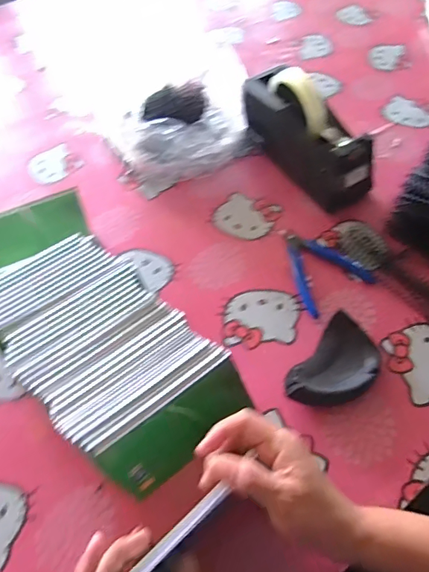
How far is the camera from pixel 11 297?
0.450m

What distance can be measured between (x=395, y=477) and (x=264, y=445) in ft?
0.470

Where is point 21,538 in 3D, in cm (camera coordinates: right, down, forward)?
(-16.4, 21.5, 40.8)

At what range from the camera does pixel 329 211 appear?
54.5 centimetres

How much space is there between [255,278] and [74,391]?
0.745 ft

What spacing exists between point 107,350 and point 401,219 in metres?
0.360

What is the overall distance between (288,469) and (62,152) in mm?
561

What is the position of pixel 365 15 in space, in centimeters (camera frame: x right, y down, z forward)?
(28.8, -51.9, 77.0)

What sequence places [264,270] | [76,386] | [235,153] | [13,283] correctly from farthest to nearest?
[235,153] → [264,270] → [13,283] → [76,386]

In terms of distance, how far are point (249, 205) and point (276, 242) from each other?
71 millimetres

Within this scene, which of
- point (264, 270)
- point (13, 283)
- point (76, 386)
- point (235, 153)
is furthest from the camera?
point (235, 153)

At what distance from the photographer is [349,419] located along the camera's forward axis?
1.384 ft

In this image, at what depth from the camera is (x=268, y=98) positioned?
0.533 m

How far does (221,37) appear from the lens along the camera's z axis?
80.9cm

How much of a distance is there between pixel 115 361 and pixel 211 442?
0.393 feet

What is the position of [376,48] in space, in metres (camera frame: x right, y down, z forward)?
(0.282, -0.414, 0.706)

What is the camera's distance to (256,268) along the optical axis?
1.696 feet

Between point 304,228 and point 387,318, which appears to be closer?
point 387,318

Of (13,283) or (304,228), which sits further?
(304,228)

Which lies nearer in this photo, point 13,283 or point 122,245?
point 13,283

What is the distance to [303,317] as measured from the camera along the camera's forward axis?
47.4 centimetres

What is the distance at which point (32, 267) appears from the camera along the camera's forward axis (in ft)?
1.537

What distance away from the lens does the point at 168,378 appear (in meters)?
0.390
